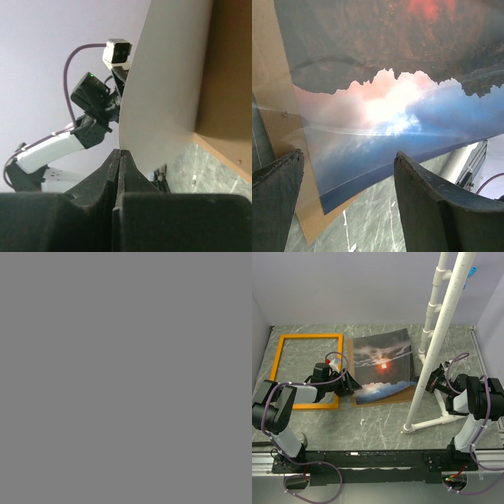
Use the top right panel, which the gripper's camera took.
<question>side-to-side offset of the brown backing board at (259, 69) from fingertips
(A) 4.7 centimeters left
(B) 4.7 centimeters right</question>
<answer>(A)</answer>
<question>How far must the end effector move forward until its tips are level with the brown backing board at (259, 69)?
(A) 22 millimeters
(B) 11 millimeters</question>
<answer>(A)</answer>
